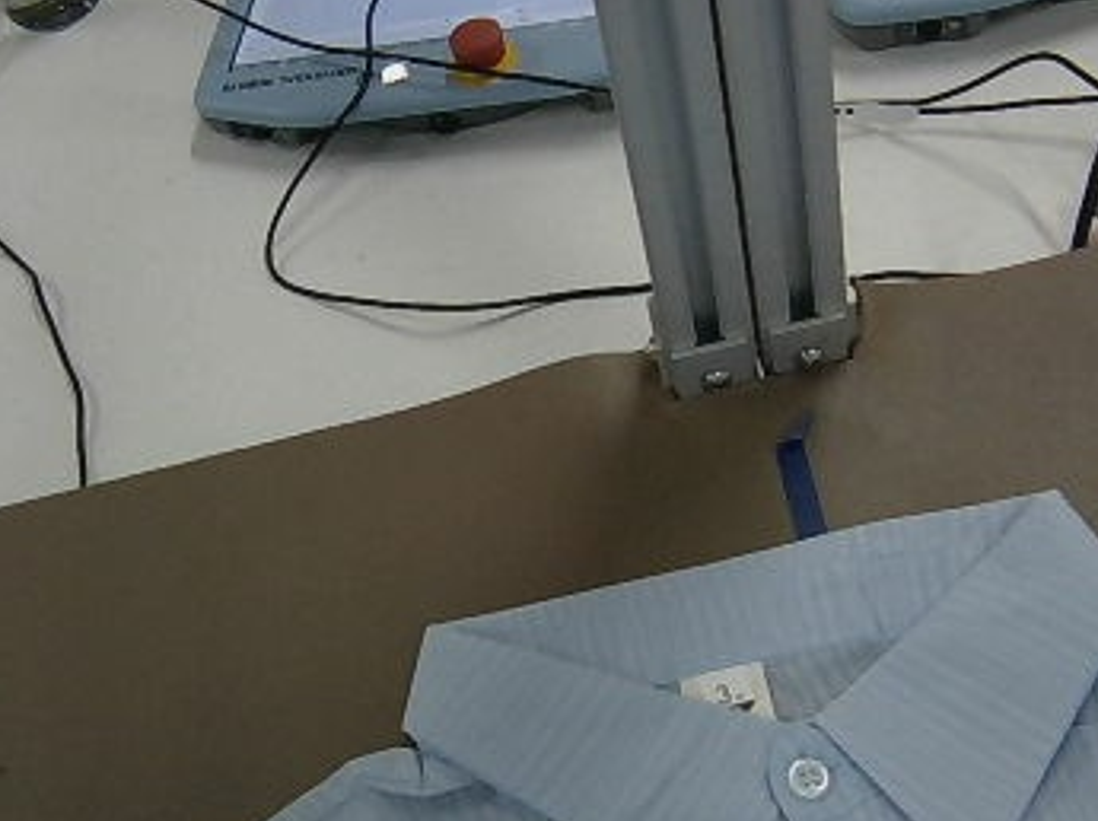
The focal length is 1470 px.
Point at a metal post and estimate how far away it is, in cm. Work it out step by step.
Location: (720, 55)
Edge pixels: (609, 67), (825, 27)
Apparent size = √((825 - 609)² + (67 - 27)²) = 220 px
Real size ≈ 6.0 cm
Depth = focal length × real size / apparent size = 1470 × 6.0 / 220 = 40.1 cm
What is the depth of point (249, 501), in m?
0.536
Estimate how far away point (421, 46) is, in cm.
80.3
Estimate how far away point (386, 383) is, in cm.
70.6
